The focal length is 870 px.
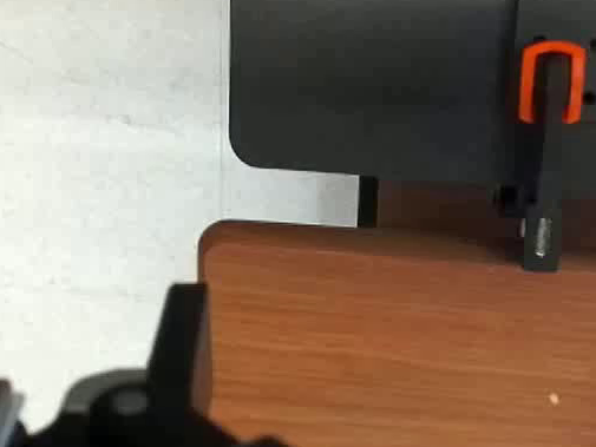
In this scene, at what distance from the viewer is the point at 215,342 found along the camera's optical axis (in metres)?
0.49

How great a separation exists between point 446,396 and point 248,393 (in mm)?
112

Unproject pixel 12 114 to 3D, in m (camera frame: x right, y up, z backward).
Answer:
(-0.448, 0.171, -1.358)

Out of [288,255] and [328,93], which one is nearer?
[328,93]

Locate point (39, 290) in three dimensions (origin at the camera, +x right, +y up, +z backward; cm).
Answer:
(-43.1, -11.2, -144.7)

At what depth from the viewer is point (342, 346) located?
47.6 centimetres

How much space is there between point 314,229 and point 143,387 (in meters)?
0.36

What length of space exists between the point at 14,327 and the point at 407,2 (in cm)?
122.2

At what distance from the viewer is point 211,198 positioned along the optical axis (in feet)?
4.39

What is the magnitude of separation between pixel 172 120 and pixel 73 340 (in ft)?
1.41

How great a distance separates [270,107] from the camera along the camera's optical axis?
445 mm

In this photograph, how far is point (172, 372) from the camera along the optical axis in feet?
0.41

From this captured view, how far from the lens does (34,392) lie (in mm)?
1511

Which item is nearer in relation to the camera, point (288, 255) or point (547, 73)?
point (547, 73)

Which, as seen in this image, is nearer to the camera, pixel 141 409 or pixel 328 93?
pixel 141 409

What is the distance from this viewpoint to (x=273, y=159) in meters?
0.45

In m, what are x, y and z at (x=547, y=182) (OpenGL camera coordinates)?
(0.115, 0.019, -0.399)

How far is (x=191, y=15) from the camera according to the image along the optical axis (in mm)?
1255

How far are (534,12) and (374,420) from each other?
0.23m

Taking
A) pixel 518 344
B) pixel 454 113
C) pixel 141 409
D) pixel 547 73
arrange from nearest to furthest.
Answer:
pixel 141 409
pixel 547 73
pixel 454 113
pixel 518 344

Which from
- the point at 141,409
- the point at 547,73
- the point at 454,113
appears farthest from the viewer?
the point at 454,113

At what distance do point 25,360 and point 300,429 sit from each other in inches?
43.67

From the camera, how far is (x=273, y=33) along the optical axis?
17.03 inches
